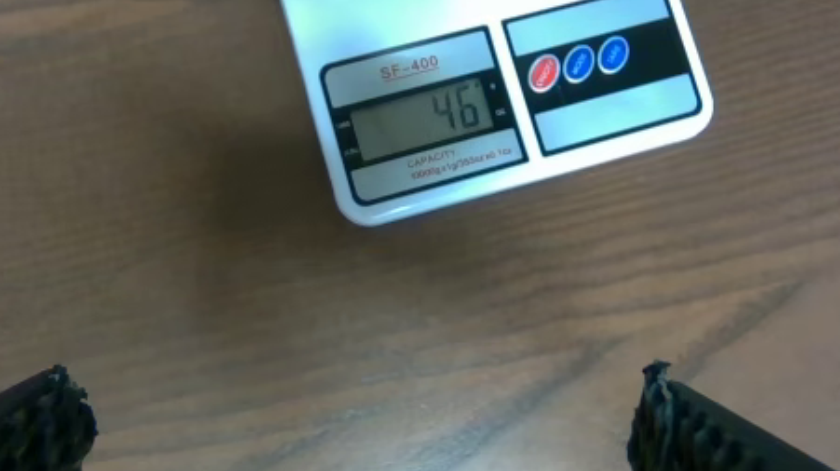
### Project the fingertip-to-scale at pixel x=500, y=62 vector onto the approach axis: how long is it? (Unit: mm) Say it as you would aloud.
One hundred sixty millimetres

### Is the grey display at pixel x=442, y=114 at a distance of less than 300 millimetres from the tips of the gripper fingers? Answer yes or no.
Yes

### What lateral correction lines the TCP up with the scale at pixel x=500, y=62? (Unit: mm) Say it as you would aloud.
Fifty-two millimetres to the right

